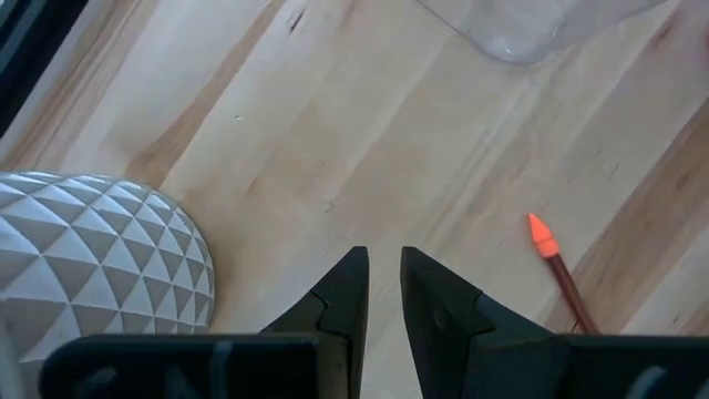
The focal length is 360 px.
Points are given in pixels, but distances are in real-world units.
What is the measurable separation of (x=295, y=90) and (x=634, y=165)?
19.6cm

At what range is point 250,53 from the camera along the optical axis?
0.204 metres

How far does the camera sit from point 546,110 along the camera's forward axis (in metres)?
0.199

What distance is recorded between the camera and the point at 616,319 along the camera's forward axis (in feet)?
0.669

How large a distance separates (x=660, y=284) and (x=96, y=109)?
1.120 feet

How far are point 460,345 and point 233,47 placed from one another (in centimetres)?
20.2

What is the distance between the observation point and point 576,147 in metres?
0.200

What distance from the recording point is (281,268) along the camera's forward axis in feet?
0.689

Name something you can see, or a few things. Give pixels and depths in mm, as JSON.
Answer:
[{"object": "plant pot", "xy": [101, 255], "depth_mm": 126}]

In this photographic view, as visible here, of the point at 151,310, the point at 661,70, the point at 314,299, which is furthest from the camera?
the point at 661,70

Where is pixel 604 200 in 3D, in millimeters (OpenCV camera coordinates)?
(140, -2, 201)

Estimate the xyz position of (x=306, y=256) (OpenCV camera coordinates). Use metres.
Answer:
(-0.030, 0.031, 0.209)

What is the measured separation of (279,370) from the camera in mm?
35

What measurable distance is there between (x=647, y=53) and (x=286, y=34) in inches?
7.90

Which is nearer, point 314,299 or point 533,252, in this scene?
point 314,299

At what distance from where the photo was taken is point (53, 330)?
0.098 metres

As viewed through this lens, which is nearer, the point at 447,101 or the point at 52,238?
the point at 52,238

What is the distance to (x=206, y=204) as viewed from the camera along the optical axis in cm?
21.0
